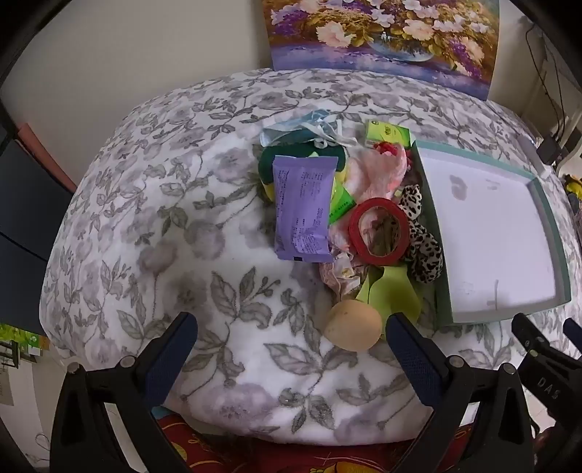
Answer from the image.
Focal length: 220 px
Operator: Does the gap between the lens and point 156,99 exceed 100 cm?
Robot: no
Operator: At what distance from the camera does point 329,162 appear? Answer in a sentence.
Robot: The range from the camera to point 329,162 is 16.8 cm.
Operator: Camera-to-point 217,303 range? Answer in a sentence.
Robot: Seen from the camera, point 217,303 lies at a depth of 21.9 cm.
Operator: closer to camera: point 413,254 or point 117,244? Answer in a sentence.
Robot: Looking at point 413,254 and point 117,244, the camera sits closer to point 413,254.
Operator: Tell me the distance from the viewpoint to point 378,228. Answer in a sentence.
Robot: From the viewpoint of this photo, point 378,228 is 20.8 cm away.
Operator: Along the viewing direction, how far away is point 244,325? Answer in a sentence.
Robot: In this image, the depth of point 244,325 is roughly 20.7 cm.
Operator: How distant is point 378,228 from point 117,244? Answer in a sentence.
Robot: The distance separating point 117,244 and point 378,228 is roughly 36.0 cm.
